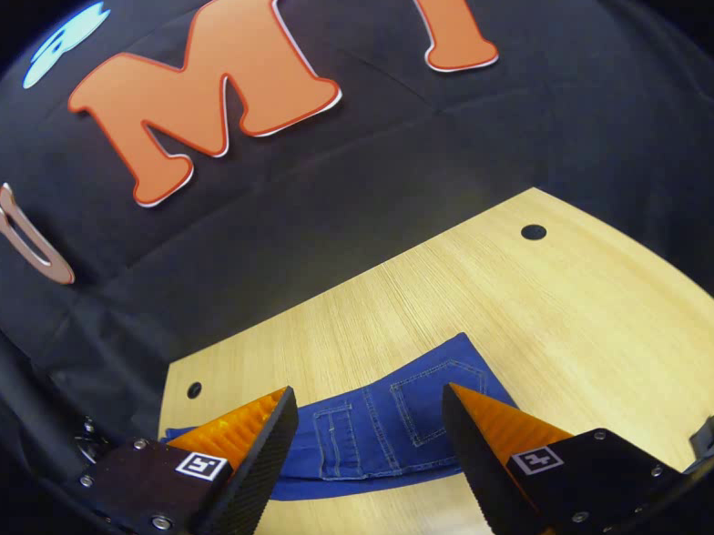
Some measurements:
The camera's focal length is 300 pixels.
The depth of the point at (347, 196) is 48.3 cm.
Depth-wise, of the point at (582, 176) and the point at (545, 384), the nearer is the point at (545, 384).
Of the pair the point at (249, 443) and the point at (343, 49), the one farther out is the point at (343, 49).
Taking depth into account, the point at (506, 429) and the point at (249, 443) are 10.3 cm apart.
As the crow flies, the point at (243, 464) to the point at (545, 384) is 36.7 cm.
The estimated depth of the point at (243, 464) from the camera is 7.4 cm.
